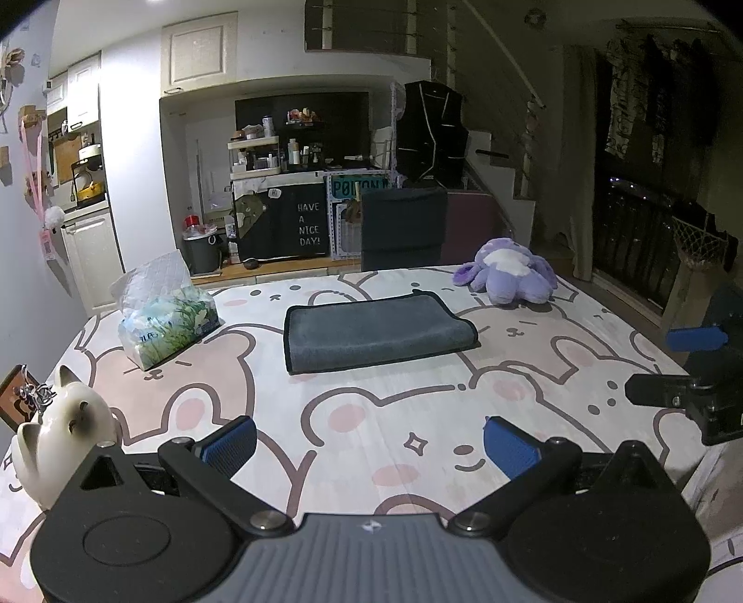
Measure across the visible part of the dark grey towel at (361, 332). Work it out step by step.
Actual size ≈ 29.9 cm
Edges: (283, 342), (465, 319)
Apparent size = sqrt((465 - 283)^2 + (342 - 319)^2) = 183 px
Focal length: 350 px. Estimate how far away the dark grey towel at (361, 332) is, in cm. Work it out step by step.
Distance = focal length * actual size / apparent size = 350 * 29.9 / 183 = 57.2 cm
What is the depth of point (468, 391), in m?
0.458
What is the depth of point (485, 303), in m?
0.678
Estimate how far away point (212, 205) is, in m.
2.254
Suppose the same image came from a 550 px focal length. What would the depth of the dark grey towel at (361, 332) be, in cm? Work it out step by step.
Distance = focal length * actual size / apparent size = 550 * 29.9 / 183 = 89.9 cm
